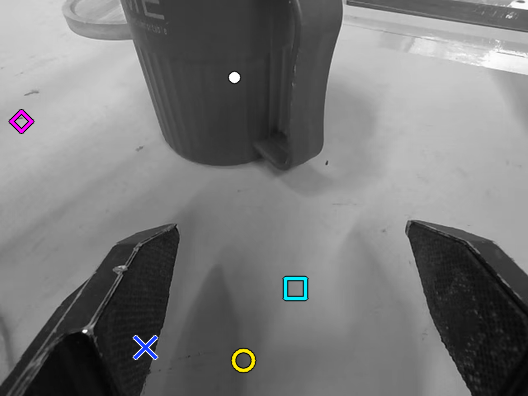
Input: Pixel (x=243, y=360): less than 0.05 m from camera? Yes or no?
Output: no
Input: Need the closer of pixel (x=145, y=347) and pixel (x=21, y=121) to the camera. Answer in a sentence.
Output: Pretty sure it's pixel (x=145, y=347).
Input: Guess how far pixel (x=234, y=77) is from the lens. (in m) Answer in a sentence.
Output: The camera is 0.122 m from pixel (x=234, y=77).
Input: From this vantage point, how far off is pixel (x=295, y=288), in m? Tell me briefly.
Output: Approximately 0.114 m.
